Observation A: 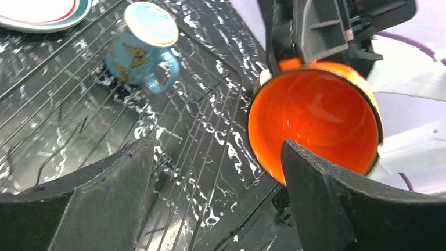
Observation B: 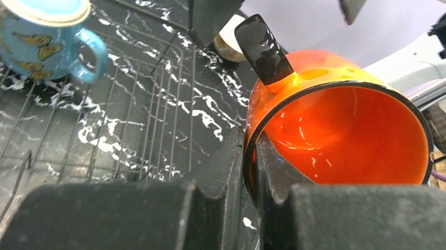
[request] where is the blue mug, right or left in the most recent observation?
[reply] left
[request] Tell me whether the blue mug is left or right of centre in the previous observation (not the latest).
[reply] left
